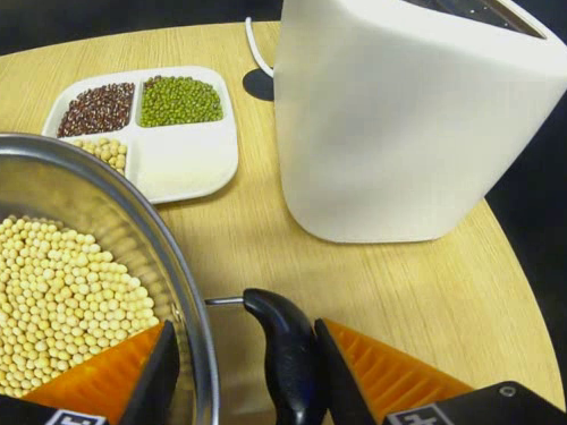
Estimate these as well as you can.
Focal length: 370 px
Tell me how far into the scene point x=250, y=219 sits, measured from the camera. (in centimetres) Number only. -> 22.5
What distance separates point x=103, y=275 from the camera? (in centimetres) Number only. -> 17.6
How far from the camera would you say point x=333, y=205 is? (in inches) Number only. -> 7.3
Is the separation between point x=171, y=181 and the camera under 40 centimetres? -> Yes
